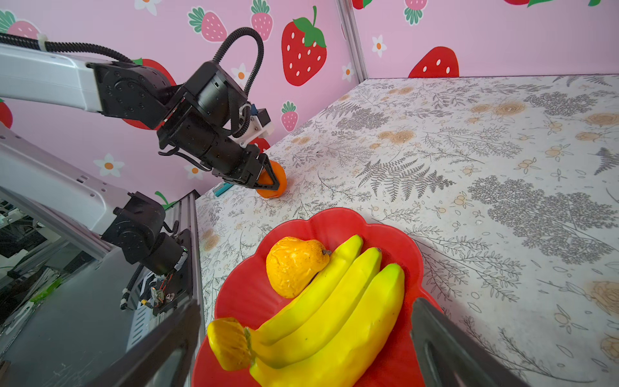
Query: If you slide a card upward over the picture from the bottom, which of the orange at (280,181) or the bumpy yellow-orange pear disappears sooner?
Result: The bumpy yellow-orange pear.
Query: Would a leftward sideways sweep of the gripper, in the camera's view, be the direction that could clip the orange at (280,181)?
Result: Yes.
